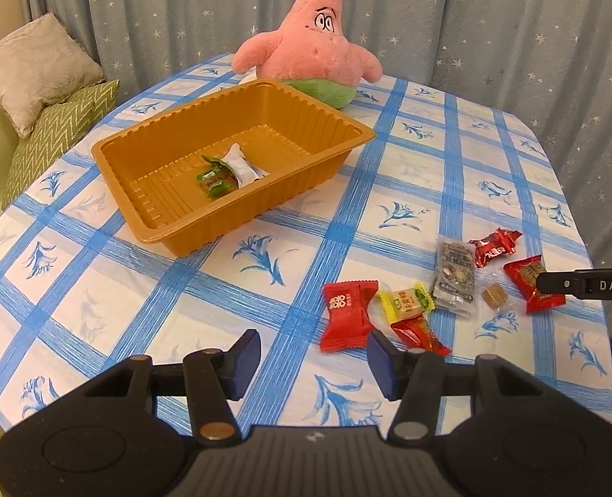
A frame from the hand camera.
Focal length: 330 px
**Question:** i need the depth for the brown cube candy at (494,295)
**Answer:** 11.0 inches.

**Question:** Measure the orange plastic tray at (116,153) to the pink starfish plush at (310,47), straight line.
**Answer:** 11.9 inches.

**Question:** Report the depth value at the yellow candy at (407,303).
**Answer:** 10.6 inches.

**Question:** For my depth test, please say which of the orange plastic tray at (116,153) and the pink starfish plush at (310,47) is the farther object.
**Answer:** The pink starfish plush.

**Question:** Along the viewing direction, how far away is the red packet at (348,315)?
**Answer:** 9.7 inches.

